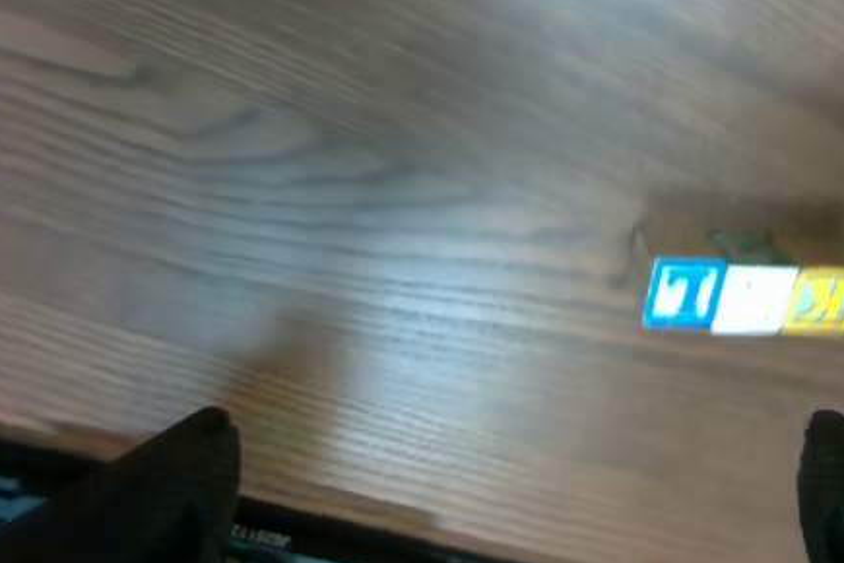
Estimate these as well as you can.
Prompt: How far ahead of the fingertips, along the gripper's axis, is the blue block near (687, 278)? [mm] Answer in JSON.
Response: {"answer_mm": 145}

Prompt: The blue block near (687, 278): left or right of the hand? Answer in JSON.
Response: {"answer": "right"}

